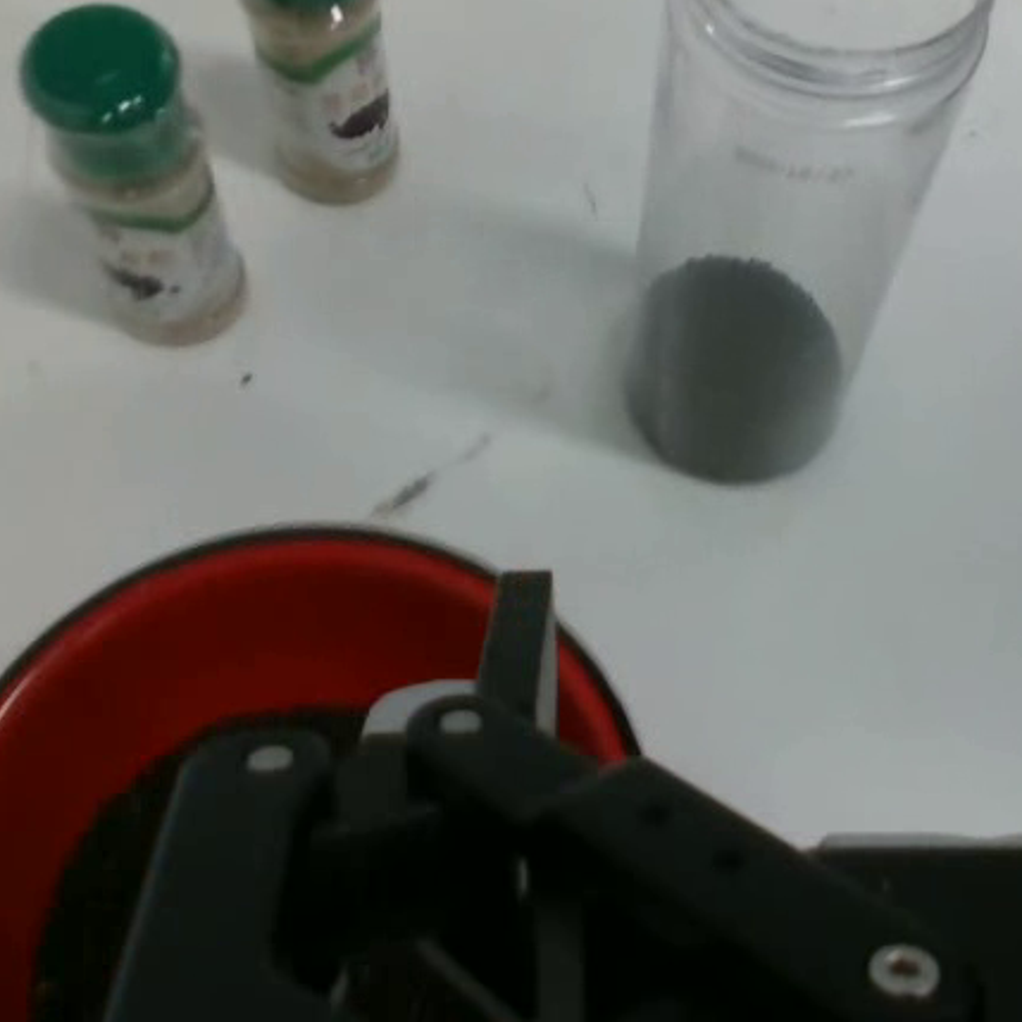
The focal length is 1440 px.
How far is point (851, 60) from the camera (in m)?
0.259
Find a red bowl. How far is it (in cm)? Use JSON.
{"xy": [279, 618], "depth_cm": 34.5}
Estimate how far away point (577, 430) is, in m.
0.419
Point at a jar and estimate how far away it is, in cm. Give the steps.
Position in the image: (830, 8)
Edges: (648, 158), (925, 188)
Apparent size = sqrt((925 - 648)^2 + (188 - 158)^2) = 279 px
Physical size: about 6.1 cm
Distance from the camera = focal length * physical size / apparent size = 1440 * 6.1 / 279 = 31.5 cm
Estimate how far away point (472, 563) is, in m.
0.338
